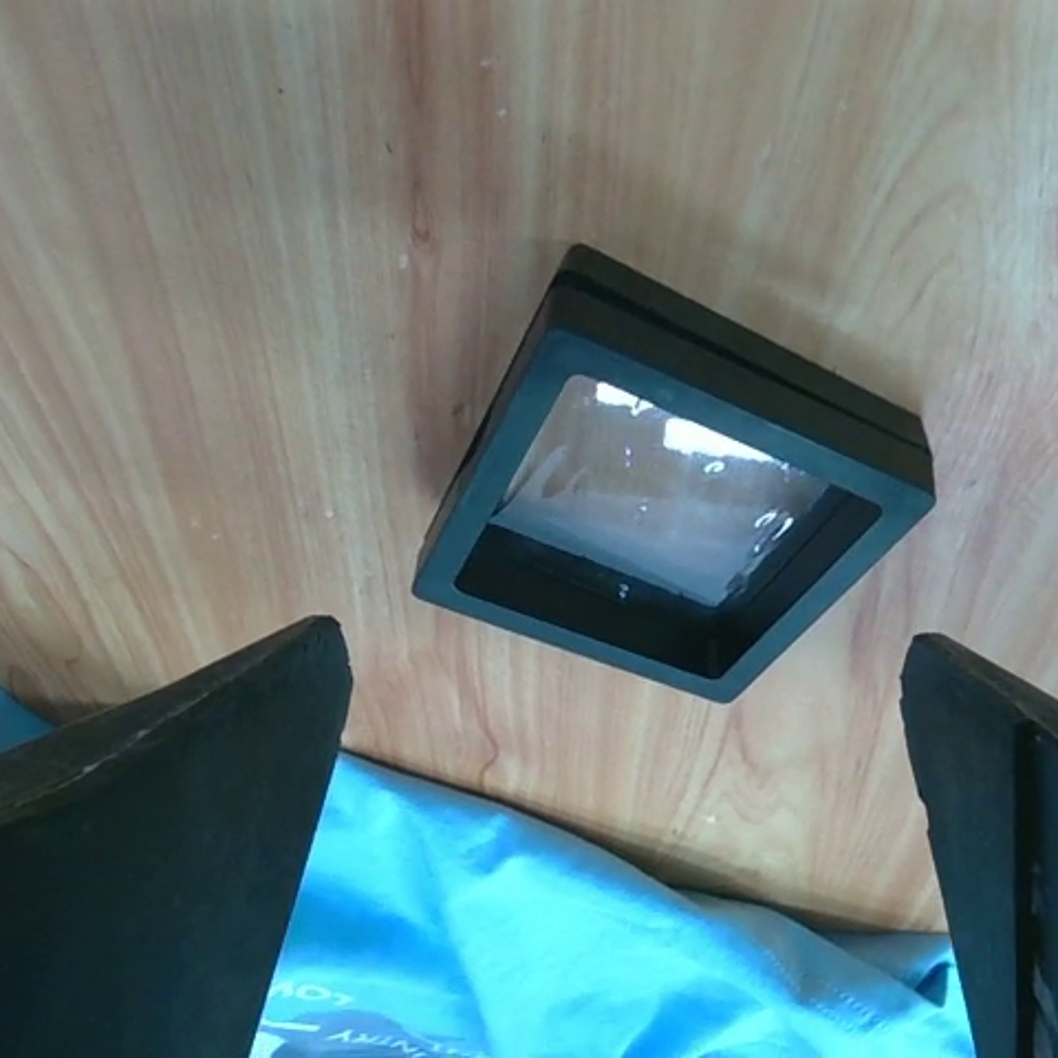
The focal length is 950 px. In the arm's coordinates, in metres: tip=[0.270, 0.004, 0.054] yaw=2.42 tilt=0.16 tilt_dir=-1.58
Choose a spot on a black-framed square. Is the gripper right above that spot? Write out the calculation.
Black-framed square: at (691, 483)
Where the gripper would land: (645, 503)
Offset right in the image ≈ 0.009 m
Offset up in the image ≈ 0.005 m
Image right, in the arm's axes = (cos(yaw), sin(yaw)) = (cos(2.42), sin(2.42)) = (-0.751, 0.661)
Image up, in the arm's axes = (-sin(yaw), cos(yaw)) = (-0.661, -0.751)
Move = offset right × image right + offset up × image up = 0.009 × (-0.751, 0.661) + 0.005 × (-0.661, -0.751) = (-0.010, 0.002) m
Target = tip + move = (0.270, 0.004) + (-0.010, 0.002) = (0.260, 0.006) m
Distance to move = √((-0.010)² + 0.002²) = 0.010 m
Lined up (within 0.02 m)? 0.010 < 0.02, so yes
